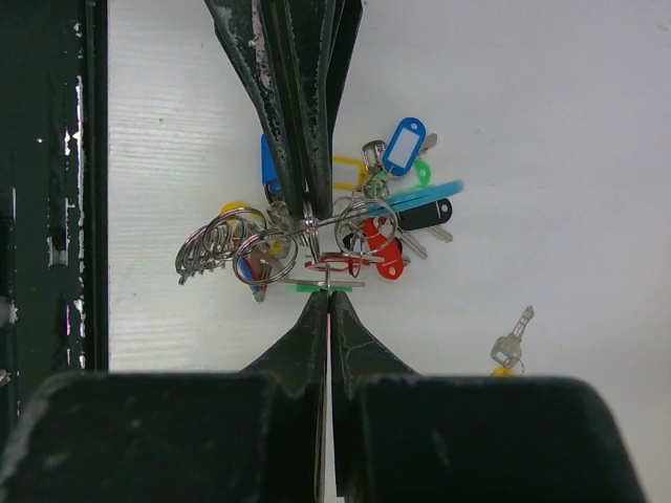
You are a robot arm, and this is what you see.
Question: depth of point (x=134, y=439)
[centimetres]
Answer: 3.1

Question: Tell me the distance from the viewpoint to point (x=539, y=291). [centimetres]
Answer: 33.1

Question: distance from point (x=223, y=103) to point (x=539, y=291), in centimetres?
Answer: 28.2

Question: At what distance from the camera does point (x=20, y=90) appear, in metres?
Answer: 0.251

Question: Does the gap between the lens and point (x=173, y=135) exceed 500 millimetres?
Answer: No

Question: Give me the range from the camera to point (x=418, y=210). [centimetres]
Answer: 29.7

